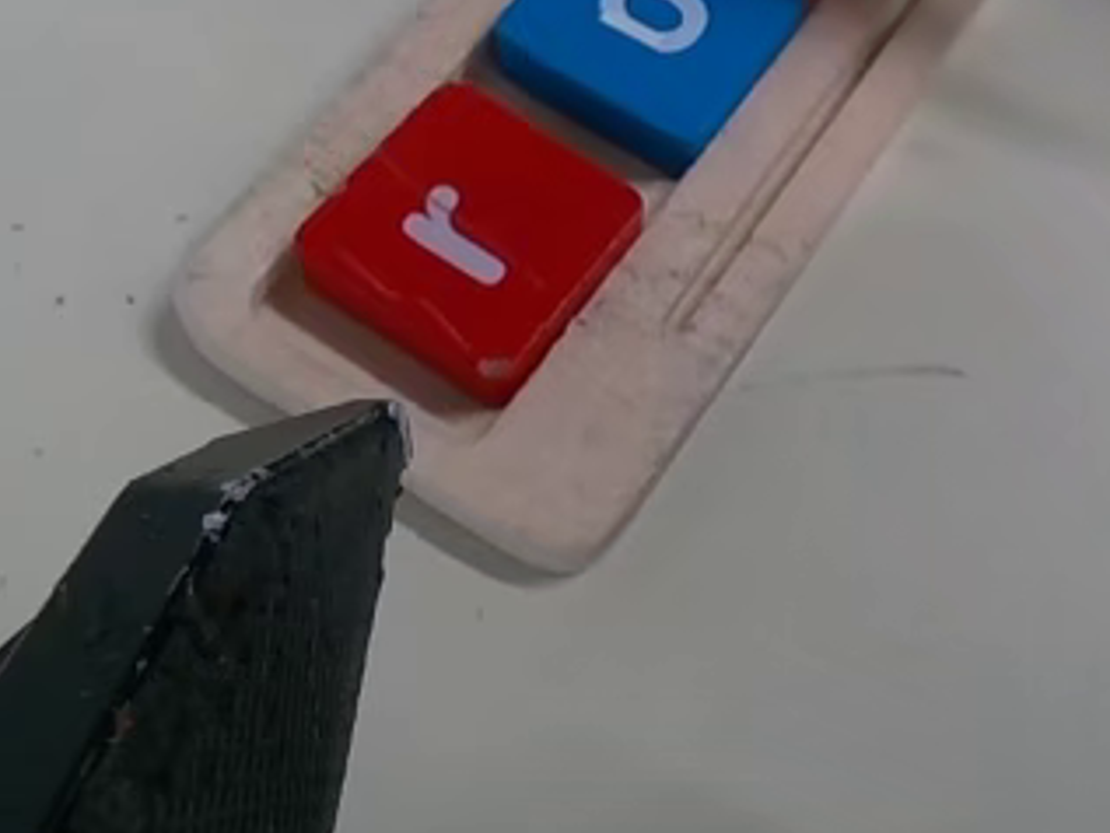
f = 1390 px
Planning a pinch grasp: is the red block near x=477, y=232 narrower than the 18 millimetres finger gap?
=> no
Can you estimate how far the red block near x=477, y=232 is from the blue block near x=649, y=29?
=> 38 millimetres or so.
